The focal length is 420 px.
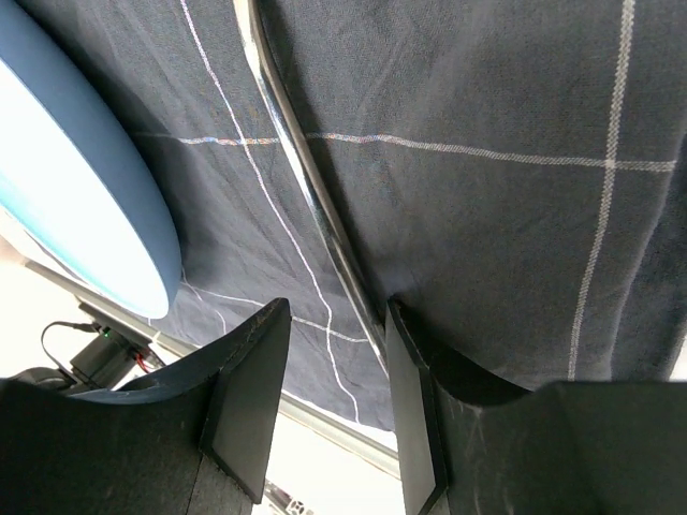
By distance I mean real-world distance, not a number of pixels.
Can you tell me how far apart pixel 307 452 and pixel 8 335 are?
61.6 centimetres

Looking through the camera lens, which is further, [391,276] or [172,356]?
[172,356]

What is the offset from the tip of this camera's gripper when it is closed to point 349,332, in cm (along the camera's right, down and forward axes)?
(0.4, 1.1, 1.4)

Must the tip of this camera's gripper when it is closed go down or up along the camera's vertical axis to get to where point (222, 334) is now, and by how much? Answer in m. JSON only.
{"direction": "down", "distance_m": 0.031}

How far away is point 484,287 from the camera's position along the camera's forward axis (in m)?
0.106

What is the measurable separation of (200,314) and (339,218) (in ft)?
0.567

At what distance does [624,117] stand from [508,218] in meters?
0.029

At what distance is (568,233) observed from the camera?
0.083 m

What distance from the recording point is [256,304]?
0.202 m

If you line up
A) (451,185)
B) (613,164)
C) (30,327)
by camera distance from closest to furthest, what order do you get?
(613,164)
(451,185)
(30,327)

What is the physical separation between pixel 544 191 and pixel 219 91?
0.087 meters

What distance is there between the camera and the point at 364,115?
0.303 ft

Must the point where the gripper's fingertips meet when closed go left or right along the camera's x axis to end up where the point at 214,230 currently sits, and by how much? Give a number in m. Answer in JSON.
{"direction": "left", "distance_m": 0.052}

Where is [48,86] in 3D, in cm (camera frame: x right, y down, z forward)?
(-9.3, -5.2, 12.8)

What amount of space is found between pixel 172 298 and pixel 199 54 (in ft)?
0.400

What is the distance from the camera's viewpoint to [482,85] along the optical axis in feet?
0.234

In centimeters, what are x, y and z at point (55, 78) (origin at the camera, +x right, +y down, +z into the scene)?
(-9.3, -5.5, 13.1)

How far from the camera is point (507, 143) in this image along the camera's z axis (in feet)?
0.251

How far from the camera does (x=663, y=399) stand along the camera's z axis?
0.107ft

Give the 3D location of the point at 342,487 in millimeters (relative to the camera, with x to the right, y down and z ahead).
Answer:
(-10, 228, 409)

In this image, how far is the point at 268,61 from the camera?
95 millimetres

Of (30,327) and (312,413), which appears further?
(30,327)

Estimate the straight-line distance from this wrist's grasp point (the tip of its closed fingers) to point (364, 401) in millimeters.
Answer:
75

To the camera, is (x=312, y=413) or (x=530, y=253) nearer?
(x=530, y=253)

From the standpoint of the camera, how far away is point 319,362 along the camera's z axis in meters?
0.198

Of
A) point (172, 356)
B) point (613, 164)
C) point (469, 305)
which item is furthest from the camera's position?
point (172, 356)
